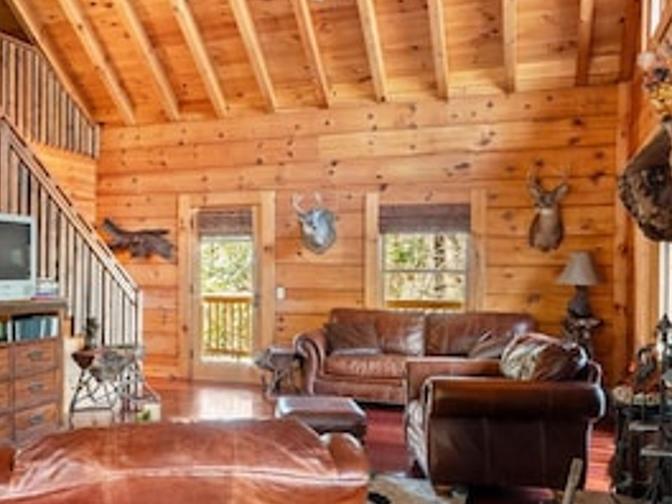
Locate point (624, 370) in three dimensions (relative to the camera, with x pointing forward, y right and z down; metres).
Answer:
(6.98, 2.52, 1.07)

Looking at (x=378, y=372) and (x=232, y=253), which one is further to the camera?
(x=232, y=253)

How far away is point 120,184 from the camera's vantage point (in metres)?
8.43

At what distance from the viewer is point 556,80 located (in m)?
7.33

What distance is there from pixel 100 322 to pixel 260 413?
170 centimetres

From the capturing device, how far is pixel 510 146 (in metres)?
7.44

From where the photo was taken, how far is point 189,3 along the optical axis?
6851mm

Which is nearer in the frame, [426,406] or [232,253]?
[426,406]

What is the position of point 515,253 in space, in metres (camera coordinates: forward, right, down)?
(7.42, 1.69, 0.02)

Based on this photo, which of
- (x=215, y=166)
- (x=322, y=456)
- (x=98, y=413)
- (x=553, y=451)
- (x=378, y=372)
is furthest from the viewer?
(x=215, y=166)

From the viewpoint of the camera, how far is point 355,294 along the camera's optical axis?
775 centimetres

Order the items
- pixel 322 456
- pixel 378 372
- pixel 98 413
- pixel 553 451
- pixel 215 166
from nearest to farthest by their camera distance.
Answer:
pixel 322 456 < pixel 553 451 < pixel 98 413 < pixel 378 372 < pixel 215 166

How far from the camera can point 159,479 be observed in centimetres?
140

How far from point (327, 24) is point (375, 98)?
97 cm

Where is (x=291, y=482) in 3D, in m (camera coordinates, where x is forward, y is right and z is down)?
(1.46, -0.10, 0.47)

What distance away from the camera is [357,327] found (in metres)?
7.15

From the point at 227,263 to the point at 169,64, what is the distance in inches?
91.9

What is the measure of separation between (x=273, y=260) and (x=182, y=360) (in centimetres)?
161

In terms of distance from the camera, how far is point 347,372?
667 centimetres

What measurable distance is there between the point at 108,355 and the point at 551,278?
4357 millimetres

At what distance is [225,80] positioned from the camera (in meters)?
7.74

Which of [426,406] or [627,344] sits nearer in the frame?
[426,406]

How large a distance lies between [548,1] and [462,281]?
2710 millimetres
